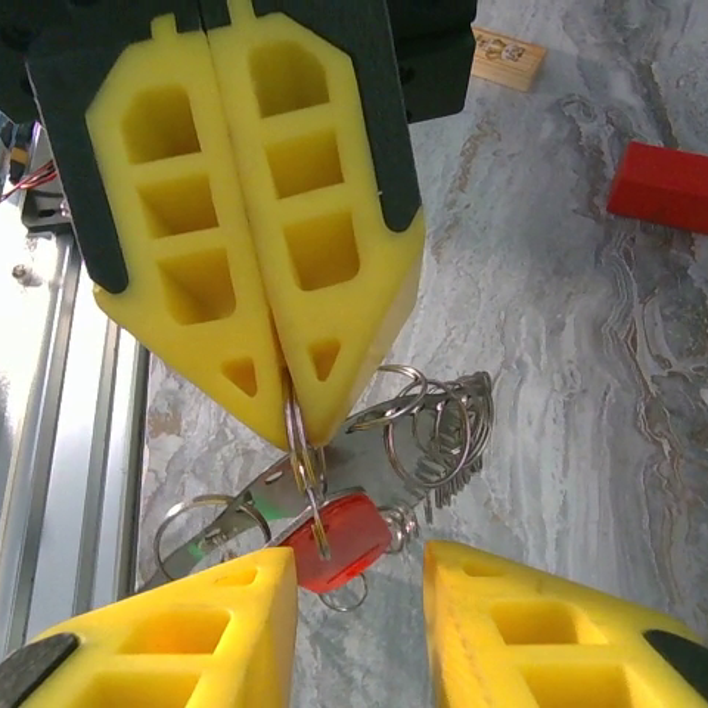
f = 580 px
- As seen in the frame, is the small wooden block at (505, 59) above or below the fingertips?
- The small wooden block at (505, 59) appears above the fingertips in the frame.
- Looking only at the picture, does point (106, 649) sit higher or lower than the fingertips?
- In the picture, point (106, 649) appears lower than the fingertips.
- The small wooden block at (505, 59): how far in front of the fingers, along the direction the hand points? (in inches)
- 14.3 in in the pointing direction.
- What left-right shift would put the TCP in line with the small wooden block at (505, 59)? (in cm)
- From here, 10.2 cm to the right.
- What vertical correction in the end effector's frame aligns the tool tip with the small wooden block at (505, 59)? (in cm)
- Go 8.7 cm up.
